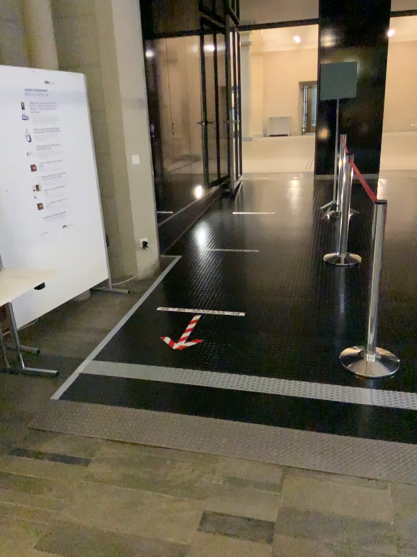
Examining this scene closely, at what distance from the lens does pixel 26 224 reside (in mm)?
3357

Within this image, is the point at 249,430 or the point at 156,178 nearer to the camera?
the point at 249,430

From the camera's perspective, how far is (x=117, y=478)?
6.90ft

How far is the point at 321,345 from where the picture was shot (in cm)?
308

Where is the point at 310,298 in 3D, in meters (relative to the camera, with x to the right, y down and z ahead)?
(0.84, 0.21, 3.76)

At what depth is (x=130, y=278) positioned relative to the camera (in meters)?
4.73

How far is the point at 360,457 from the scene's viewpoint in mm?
2150

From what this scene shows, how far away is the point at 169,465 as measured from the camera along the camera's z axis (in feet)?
7.12

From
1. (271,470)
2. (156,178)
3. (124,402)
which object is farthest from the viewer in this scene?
(156,178)

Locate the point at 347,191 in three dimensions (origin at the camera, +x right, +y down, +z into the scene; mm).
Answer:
(1319, -761, 4359)

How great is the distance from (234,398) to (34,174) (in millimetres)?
2161

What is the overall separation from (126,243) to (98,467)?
9.13 ft

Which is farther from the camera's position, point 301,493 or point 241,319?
point 241,319

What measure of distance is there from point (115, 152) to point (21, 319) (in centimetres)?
184

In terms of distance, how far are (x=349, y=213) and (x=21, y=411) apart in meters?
3.31

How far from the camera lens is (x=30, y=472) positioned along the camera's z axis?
7.12 ft

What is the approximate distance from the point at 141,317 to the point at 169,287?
686 mm

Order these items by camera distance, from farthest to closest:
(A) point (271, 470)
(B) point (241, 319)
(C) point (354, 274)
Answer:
(C) point (354, 274) → (B) point (241, 319) → (A) point (271, 470)

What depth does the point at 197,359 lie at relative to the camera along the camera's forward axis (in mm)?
3014

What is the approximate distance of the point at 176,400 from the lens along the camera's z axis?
8.66ft

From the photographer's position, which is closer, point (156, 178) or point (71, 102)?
point (71, 102)

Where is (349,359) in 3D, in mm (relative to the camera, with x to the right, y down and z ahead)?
(891, 542, 2900)

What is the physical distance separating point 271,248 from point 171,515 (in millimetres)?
3419
